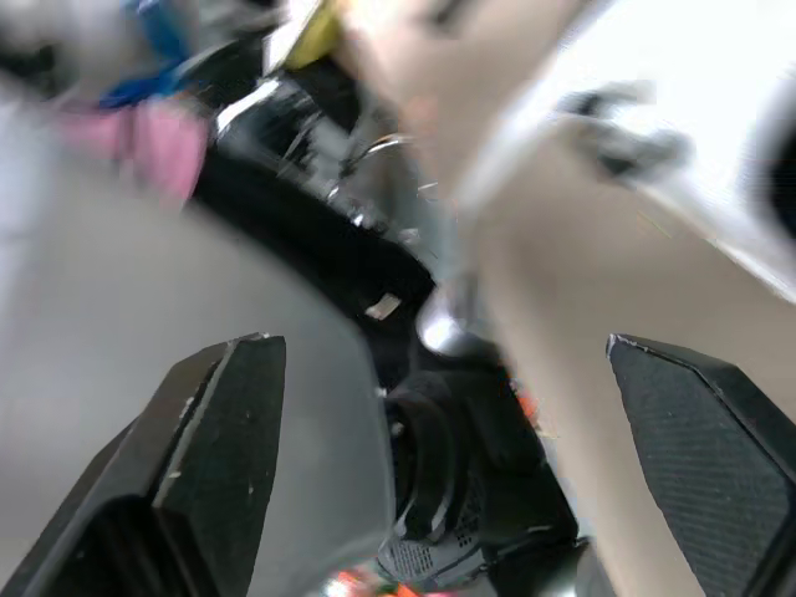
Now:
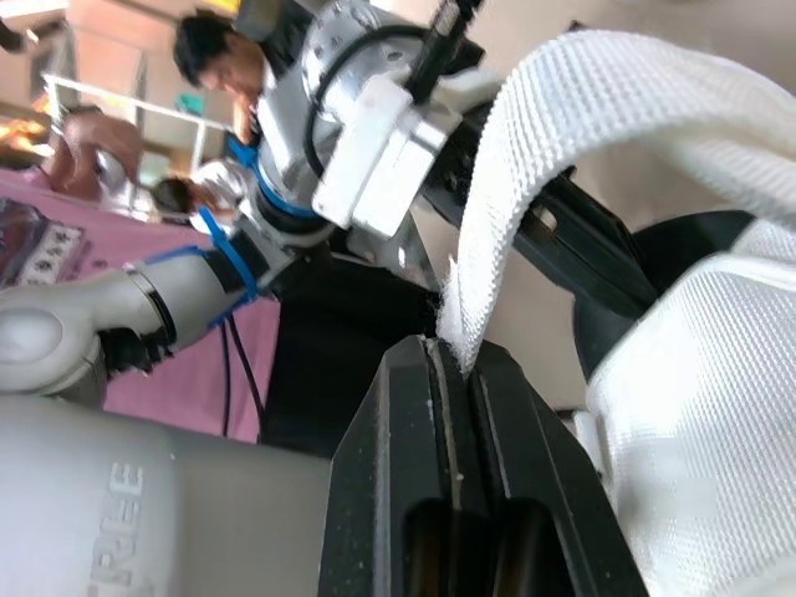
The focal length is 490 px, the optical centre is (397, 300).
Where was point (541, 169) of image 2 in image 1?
moved
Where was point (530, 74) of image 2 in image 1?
moved
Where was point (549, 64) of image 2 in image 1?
moved
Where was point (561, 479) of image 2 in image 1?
on the gripper
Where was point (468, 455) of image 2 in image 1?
on the gripper
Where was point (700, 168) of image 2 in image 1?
moved
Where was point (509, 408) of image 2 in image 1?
on the gripper
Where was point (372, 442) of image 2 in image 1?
on the gripper
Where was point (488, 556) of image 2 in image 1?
on the gripper
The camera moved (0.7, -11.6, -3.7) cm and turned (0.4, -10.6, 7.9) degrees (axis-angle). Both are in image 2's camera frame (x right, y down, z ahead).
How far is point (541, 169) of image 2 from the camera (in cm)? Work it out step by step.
Same point in image 1: it moved, so can't triangulate
Depth by eye ≈ 6.3 cm
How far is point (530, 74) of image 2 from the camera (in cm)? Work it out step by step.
Same point in image 1: it moved, so can't triangulate
Depth by eye ≈ 6.8 cm
